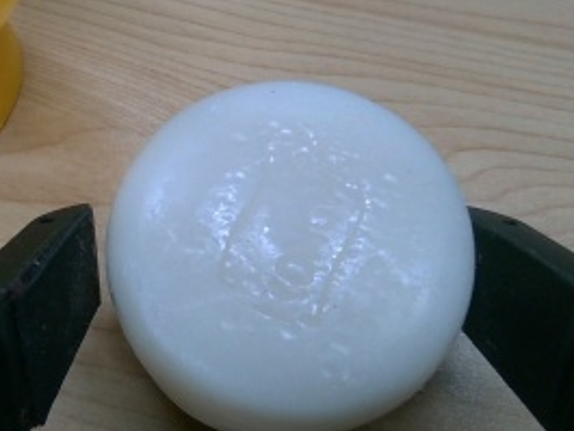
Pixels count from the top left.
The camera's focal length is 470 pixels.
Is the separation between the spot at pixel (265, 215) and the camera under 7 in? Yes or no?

Yes

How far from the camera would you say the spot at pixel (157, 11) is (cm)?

Somewhere near 14.7 cm.

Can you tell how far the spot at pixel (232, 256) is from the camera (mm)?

Its depth is about 68 mm.

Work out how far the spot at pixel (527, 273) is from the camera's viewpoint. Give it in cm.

Somewhere near 7.7 cm.

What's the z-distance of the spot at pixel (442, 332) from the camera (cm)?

About 6.9 cm from the camera.

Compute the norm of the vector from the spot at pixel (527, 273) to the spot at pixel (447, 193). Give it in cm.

1.7 cm

